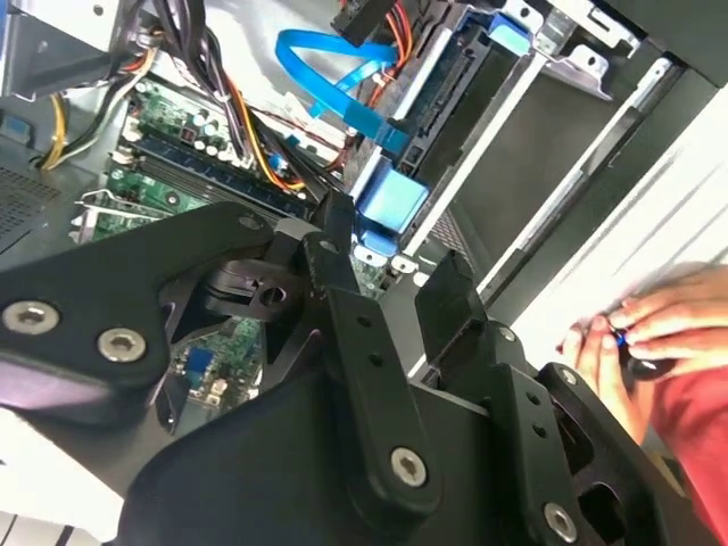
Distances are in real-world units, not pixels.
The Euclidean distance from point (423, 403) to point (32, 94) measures 214 millimeters.
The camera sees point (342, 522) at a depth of 61 millimeters.
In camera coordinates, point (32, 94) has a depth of 194 millimeters.
